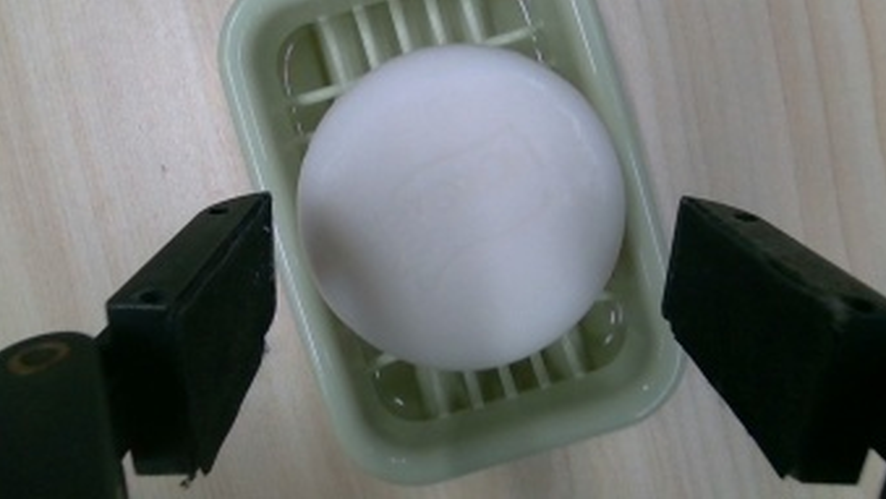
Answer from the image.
| the white rounded soap bar at (458, 197) width (real) | 61 mm |
